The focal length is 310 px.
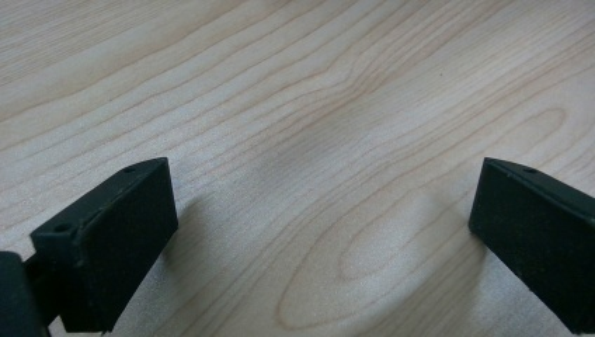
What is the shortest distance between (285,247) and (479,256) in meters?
0.058

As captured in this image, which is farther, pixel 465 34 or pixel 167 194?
pixel 465 34

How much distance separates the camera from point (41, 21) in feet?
0.425

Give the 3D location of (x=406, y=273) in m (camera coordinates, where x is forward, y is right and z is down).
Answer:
(0.089, 0.032, 0.031)

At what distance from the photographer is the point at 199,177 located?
10.1 centimetres

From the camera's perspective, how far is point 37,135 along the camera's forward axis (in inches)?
4.22

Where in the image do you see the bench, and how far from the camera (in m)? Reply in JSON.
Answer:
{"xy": [316, 84], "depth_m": 0.117}

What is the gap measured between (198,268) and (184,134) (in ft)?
0.154

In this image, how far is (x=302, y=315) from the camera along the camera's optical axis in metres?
0.085

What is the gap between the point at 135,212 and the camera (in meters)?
0.067

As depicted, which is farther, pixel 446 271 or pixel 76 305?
pixel 446 271

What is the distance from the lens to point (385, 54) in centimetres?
12.3

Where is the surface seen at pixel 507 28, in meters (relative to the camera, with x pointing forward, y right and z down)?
(0.129, 0.090, -0.060)

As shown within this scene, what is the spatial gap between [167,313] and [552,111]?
147 millimetres

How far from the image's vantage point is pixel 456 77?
0.118 metres

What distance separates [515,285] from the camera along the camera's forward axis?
0.288 feet

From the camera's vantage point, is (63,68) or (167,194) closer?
(167,194)

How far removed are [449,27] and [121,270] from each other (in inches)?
5.76
